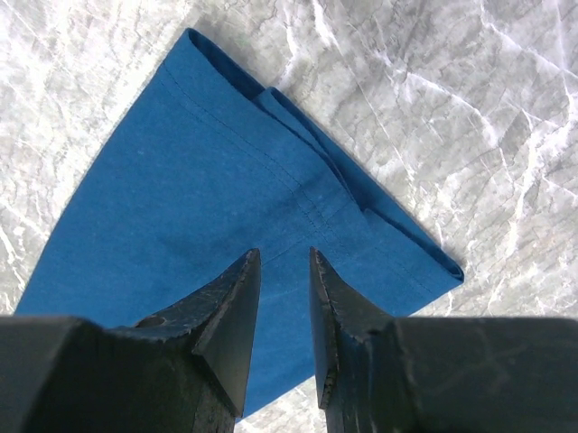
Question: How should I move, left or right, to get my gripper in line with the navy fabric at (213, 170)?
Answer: Left

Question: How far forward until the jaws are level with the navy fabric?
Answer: About 67 mm

